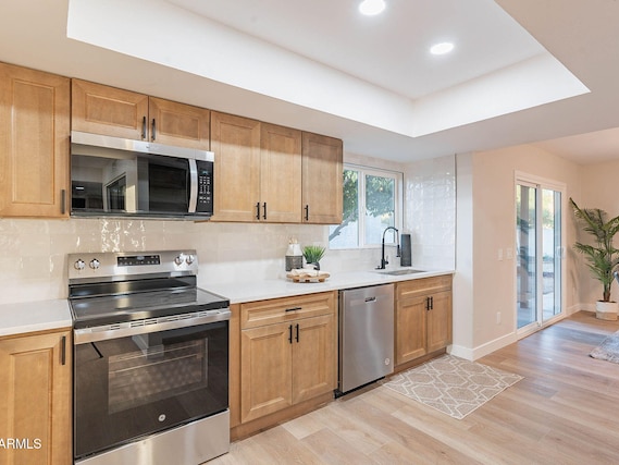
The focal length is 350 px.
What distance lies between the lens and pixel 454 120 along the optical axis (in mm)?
2829

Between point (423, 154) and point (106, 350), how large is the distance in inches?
133

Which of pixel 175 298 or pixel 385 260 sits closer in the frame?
pixel 175 298

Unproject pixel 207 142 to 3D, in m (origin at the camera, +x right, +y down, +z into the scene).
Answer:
(-0.70, -0.62, 2.43)

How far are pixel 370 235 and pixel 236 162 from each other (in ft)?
6.48

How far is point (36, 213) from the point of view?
189cm

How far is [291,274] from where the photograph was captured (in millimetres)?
2921

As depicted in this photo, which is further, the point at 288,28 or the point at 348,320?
the point at 348,320

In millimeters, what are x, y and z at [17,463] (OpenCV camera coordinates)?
(-1326, 1049, 1615)

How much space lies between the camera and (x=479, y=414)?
103 inches

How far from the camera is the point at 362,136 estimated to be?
123 inches

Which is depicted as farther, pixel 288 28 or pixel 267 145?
pixel 267 145

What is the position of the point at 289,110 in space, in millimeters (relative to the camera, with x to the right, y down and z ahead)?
(-136, -850, 2472)

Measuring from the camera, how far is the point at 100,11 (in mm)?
1668

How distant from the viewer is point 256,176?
2.65m

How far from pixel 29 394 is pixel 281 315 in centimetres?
137

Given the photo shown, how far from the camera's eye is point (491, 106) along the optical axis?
2609mm

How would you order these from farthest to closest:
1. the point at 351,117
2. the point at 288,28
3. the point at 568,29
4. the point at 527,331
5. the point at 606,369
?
the point at 527,331
the point at 606,369
the point at 351,117
the point at 288,28
the point at 568,29

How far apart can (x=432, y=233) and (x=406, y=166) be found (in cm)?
90

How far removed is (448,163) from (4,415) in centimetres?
403

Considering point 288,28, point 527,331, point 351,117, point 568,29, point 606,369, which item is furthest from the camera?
point 527,331

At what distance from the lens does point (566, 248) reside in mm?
5722

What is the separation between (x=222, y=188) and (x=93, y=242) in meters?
0.89
